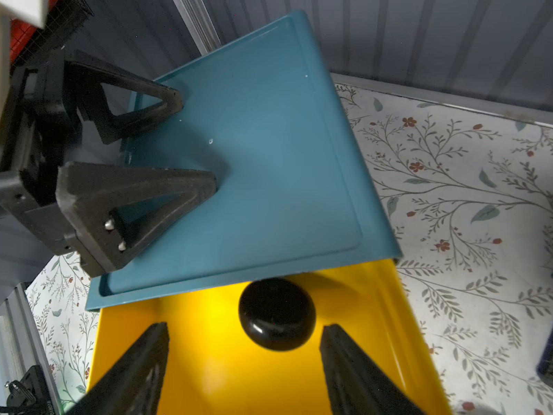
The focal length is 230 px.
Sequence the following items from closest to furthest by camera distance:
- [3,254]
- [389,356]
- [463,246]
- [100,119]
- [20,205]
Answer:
[20,205]
[389,356]
[100,119]
[463,246]
[3,254]

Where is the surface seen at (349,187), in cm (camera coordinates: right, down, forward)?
(3.6, -1.0, 12.4)

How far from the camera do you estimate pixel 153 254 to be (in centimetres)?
14.1

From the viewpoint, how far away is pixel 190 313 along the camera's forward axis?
0.19 m

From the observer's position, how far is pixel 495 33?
1.048ft

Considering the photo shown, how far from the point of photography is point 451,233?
1.026 feet

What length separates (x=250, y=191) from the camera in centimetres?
14.0

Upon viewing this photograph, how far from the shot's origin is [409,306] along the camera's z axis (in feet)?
0.36

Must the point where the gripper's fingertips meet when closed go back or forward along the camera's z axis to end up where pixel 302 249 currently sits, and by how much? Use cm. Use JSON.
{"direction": "forward", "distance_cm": 2.3}

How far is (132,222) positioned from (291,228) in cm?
9.6

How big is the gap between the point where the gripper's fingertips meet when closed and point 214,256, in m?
0.05

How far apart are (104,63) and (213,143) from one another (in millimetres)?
98

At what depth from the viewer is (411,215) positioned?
0.33 m

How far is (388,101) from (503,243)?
24.1 centimetres

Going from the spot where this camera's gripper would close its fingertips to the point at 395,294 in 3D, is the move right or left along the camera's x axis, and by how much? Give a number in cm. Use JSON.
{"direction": "right", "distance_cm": 6.8}

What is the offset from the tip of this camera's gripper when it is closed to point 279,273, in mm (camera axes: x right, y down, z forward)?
(13, -20, 17)

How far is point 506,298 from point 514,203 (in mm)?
104

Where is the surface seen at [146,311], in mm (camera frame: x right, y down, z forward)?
(-109, 80, 182)

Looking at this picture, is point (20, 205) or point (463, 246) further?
point (463, 246)

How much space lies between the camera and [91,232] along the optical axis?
0.10 m

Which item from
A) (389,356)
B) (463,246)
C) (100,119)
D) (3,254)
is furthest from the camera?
(3,254)

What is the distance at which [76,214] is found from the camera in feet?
0.29

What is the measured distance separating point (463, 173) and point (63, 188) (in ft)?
1.36

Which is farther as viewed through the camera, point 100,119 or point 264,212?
point 100,119

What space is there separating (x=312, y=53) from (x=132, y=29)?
1.718 feet

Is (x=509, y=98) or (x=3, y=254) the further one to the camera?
(x=3, y=254)

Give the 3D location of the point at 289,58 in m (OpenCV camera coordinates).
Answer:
(0.009, -0.105, 0.176)
